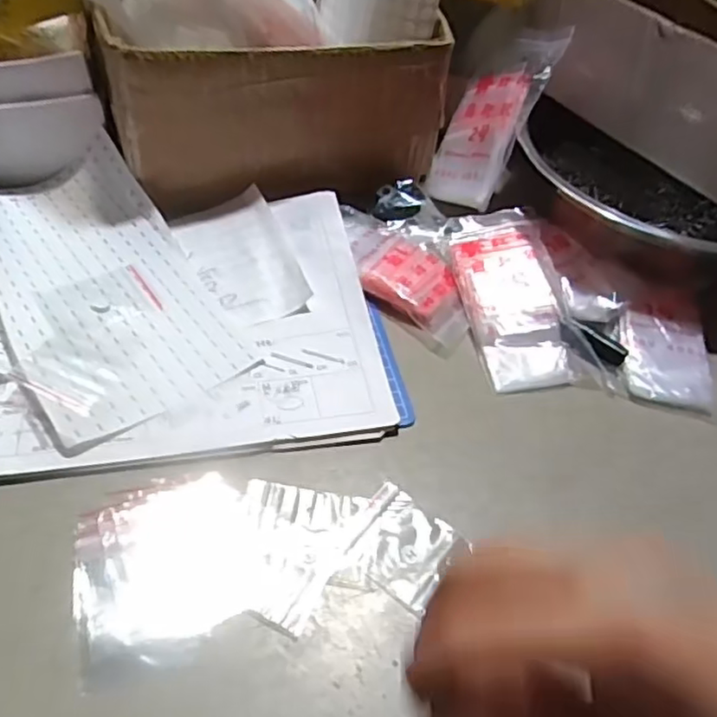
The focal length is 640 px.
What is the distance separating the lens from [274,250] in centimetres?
45.5

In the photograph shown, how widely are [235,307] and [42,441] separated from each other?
0.470ft

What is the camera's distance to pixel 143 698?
0.26m

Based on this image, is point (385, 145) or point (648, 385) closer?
point (648, 385)

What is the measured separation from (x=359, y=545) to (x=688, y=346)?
0.27 metres

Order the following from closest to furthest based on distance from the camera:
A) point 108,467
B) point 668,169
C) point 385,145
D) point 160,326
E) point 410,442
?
point 108,467 < point 410,442 < point 160,326 < point 668,169 < point 385,145

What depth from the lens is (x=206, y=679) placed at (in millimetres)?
270

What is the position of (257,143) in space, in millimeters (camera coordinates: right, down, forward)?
(-75, -160, 472)

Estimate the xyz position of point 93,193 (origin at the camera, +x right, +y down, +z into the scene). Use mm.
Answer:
(-201, -125, 483)

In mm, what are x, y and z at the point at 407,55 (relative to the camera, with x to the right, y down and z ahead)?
(36, -220, 462)

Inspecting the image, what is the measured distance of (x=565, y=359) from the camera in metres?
0.41

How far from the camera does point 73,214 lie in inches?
18.76

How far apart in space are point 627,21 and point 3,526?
20.38 inches

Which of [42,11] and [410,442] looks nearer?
[410,442]

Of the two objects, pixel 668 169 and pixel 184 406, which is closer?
pixel 184 406

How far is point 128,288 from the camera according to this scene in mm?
429

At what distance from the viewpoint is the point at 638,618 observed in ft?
0.55

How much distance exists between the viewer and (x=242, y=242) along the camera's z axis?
1.513 ft

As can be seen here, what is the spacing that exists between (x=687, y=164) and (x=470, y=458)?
0.27 metres

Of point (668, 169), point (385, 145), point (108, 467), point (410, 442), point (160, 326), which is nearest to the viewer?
point (108, 467)

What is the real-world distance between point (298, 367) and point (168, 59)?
219 mm

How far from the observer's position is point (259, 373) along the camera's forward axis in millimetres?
388

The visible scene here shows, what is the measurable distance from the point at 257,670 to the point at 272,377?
16.8 centimetres
